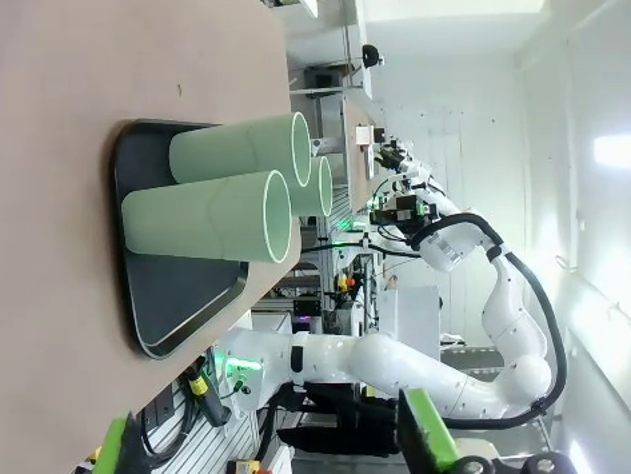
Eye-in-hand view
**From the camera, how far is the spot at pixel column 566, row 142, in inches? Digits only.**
152.6

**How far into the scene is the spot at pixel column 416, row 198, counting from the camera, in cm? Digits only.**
102.3

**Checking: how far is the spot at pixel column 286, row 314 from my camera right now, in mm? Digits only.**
2509

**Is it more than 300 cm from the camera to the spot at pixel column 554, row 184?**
yes

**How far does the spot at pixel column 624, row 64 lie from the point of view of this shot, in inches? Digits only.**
107.9

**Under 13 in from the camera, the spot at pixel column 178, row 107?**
no

